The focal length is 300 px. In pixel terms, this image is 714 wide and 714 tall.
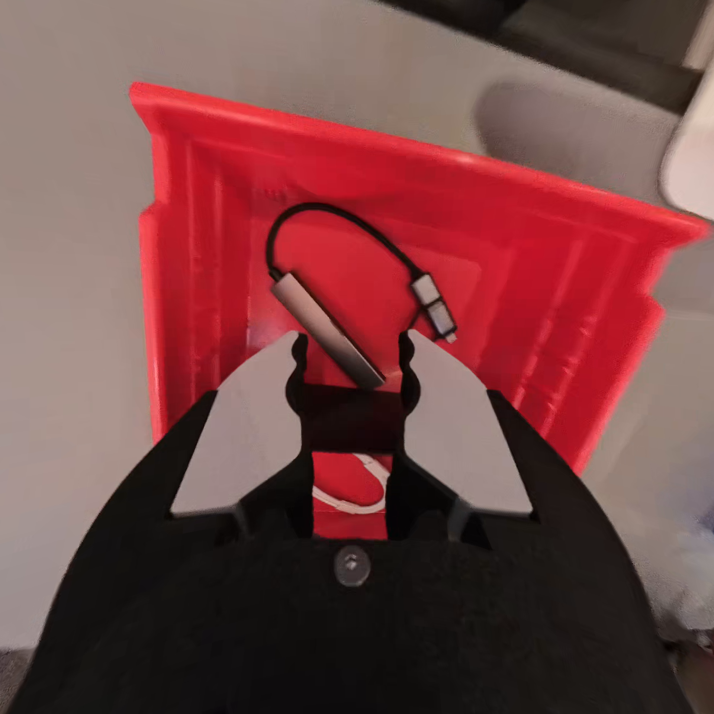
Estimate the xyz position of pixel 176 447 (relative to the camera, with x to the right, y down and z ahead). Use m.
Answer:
(-0.044, 0.022, 0.073)

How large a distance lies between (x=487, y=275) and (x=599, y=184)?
0.319ft

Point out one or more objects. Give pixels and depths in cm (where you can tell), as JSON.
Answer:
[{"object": "two-part grey plug", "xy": [434, 303], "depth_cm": 21.5}, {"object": "white cable", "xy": [364, 510]}]

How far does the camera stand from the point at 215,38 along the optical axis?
0.160 meters

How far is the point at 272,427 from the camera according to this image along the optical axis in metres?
0.079

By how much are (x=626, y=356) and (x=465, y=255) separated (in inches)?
4.47

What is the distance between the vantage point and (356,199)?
168mm

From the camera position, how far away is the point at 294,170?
0.439 feet

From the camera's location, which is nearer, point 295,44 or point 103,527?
point 103,527

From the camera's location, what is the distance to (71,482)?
24.7 cm

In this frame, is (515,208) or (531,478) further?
(515,208)

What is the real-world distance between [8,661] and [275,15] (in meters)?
1.590

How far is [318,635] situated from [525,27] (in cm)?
28.6

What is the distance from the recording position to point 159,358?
0.375 ft

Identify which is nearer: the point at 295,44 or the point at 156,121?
the point at 156,121

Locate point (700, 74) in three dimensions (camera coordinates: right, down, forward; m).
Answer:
(0.222, -0.183, 0.194)

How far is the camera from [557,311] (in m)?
0.179

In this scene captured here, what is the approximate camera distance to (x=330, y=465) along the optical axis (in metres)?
0.269
